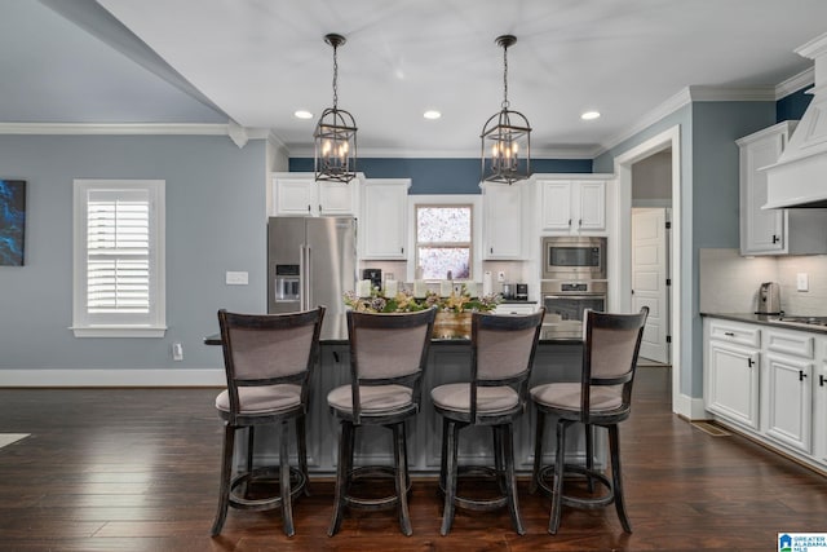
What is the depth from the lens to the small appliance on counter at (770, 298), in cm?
364.1
